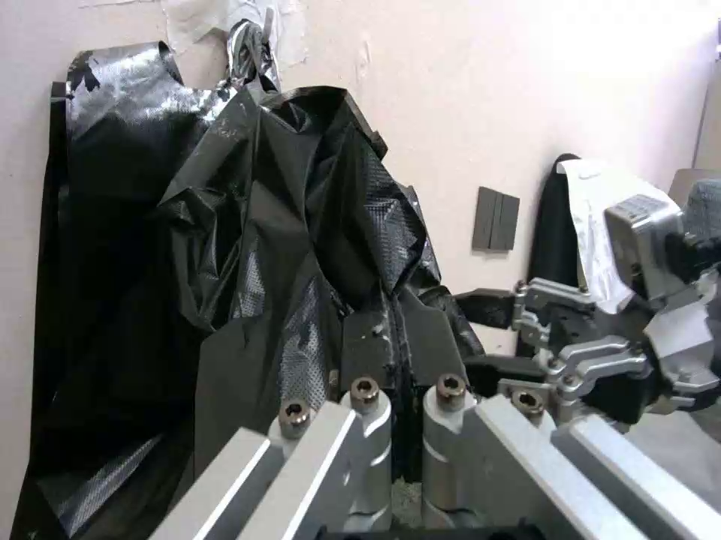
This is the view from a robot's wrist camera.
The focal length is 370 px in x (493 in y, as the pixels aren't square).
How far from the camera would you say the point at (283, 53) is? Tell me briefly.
The point at (283, 53) is at a depth of 14.8 inches.
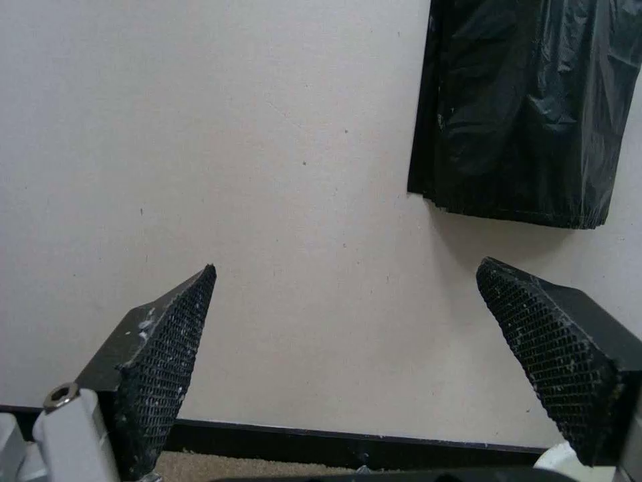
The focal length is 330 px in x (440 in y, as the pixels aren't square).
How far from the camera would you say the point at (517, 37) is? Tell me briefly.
The point at (517, 37) is at a depth of 15.5 inches.
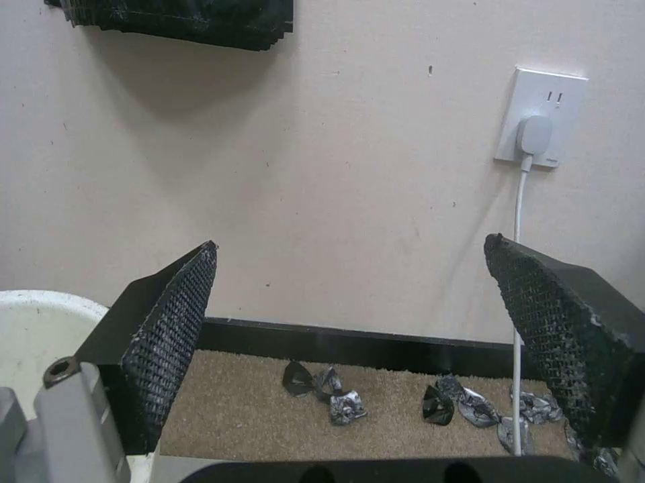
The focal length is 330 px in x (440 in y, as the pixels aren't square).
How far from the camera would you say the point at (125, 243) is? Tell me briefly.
The point at (125, 243) is at a depth of 20.5 inches.
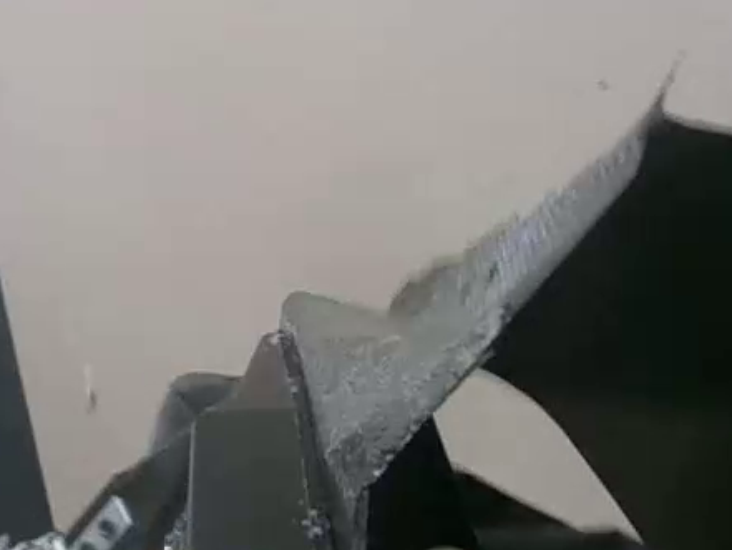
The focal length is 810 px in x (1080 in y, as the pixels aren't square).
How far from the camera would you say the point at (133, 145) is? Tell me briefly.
The point at (133, 145) is at a depth of 42.6 inches.
